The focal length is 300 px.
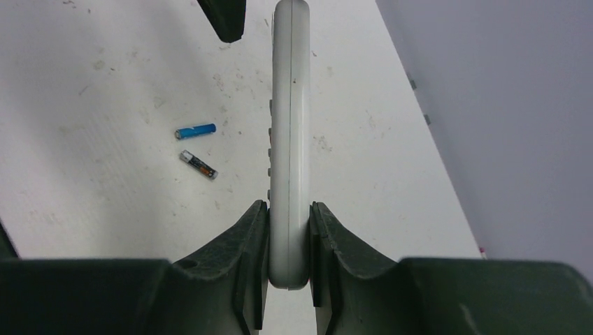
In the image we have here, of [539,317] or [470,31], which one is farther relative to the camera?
[470,31]

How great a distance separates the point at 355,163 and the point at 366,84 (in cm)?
17.2

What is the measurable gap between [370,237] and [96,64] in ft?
1.348

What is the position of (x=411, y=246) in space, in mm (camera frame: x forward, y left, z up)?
(532, -206, -141)

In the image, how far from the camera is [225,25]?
149mm

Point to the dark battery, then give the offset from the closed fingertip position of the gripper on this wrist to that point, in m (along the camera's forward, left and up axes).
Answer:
[198, 165], offset (0.161, 0.095, 0.020)

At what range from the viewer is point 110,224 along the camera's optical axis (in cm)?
25.6

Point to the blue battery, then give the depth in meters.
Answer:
(195, 130), 0.317 meters

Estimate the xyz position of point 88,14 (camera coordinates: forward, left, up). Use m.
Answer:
(0.285, 0.196, 0.146)

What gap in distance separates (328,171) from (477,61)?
429 mm

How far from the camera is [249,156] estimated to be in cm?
36.4

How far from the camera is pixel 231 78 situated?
373 mm

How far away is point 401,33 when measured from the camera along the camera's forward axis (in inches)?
27.48

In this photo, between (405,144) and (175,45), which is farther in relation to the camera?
(405,144)

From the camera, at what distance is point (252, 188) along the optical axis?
354mm

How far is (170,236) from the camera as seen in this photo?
285 millimetres

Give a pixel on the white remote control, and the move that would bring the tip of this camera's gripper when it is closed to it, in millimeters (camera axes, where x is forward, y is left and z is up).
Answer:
[289, 139], offset (-25, -1, 29)

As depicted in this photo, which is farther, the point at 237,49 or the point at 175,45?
the point at 237,49

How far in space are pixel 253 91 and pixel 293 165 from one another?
11.41 inches

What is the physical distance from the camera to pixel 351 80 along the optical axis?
0.537m
